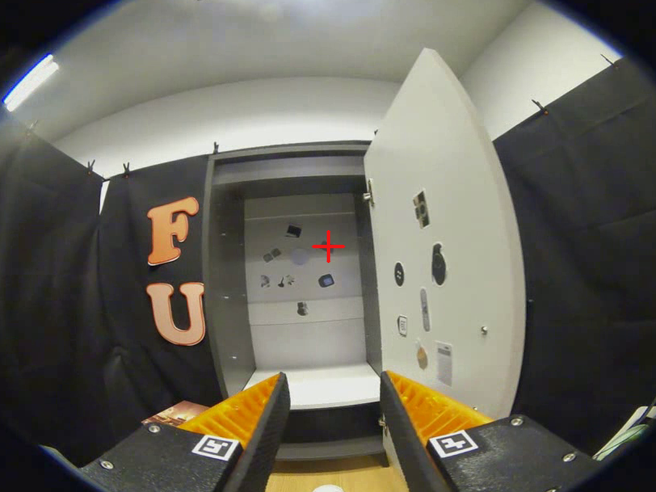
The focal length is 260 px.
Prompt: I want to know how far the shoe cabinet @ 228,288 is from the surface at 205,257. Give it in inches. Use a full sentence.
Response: The estimated distance from the surface at 205,257 to the shoe cabinet @ 228,288 is 5.3 in.

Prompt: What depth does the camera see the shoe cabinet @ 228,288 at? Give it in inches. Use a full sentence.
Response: Along the camera's viewing axis, the shoe cabinet @ 228,288 is 22.4 in out.

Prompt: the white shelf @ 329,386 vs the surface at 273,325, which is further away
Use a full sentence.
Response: Depth comparison of the white shelf @ 329,386 and the surface at 273,325: the farther is the surface at 273,325.

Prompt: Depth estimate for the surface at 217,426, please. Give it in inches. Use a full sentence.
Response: In this image, the depth of the surface at 217,426 is roughly 3.0 in.

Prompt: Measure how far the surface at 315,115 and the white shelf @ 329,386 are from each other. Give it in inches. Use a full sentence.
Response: The distance separating the surface at 315,115 and the white shelf @ 329,386 is roughly 54.0 in.

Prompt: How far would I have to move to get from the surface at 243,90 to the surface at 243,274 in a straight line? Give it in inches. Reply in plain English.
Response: Straight-line distance, the surface at 243,90 to the surface at 243,274: 50.4 in.

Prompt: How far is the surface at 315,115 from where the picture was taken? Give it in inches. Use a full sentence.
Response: From the viewpoint of this photo, the surface at 315,115 is 49.0 in away.

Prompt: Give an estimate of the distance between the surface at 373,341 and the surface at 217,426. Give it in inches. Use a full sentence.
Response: The surface at 373,341 and the surface at 217,426 sit about 25.0 in from each other.

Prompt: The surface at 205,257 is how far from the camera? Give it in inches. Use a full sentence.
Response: The surface at 205,257 sits 18.3 in from the camera.

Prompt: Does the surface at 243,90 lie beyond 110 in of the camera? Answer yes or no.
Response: no

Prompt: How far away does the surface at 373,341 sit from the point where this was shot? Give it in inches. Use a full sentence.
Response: The camera is separated from the surface at 373,341 by 25.7 in.

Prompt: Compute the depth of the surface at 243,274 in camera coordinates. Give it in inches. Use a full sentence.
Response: The surface at 243,274 lies at roughly 28.9 in from the camera.

